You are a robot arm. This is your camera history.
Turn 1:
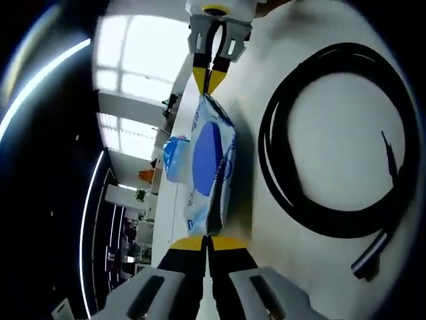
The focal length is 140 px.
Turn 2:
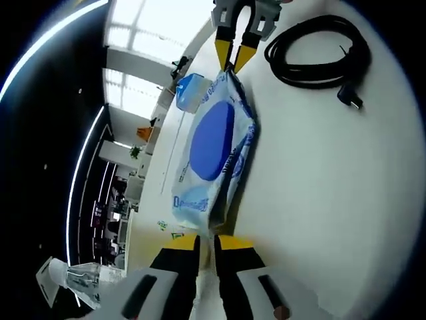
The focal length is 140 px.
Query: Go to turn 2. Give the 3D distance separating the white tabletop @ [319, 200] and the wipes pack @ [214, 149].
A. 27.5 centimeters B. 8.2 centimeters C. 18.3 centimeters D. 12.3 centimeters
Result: D
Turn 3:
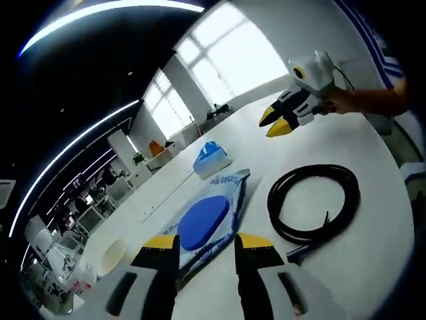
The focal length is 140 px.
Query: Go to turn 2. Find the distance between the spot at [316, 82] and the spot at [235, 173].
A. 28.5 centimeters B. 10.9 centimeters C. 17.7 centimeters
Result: B
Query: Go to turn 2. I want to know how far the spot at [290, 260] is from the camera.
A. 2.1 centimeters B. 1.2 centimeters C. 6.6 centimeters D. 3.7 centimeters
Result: C
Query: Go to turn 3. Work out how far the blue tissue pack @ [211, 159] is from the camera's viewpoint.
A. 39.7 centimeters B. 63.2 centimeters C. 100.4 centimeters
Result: A
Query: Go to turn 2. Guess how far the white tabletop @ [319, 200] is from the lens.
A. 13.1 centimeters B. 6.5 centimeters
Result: B
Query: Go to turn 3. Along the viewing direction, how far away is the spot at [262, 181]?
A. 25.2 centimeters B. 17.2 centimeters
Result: A
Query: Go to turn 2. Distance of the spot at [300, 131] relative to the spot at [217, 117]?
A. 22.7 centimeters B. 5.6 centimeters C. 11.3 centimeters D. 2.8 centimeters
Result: C
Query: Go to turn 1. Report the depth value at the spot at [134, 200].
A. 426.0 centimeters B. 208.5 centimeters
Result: A
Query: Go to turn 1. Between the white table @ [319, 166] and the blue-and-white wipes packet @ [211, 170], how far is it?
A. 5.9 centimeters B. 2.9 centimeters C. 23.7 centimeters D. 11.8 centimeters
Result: D
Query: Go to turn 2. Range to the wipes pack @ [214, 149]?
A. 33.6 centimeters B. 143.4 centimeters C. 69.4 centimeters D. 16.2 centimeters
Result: D
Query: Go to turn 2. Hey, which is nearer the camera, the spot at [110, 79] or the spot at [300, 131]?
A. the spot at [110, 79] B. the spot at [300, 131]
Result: B
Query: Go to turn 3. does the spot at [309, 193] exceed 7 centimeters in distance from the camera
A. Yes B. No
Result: A
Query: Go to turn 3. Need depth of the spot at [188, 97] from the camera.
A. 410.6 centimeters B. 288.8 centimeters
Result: B
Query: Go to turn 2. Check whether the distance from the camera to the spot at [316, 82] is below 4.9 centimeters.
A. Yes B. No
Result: B
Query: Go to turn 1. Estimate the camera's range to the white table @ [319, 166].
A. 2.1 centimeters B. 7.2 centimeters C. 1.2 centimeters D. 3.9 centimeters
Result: B
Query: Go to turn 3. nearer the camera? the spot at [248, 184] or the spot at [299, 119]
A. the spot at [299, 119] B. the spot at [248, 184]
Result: A
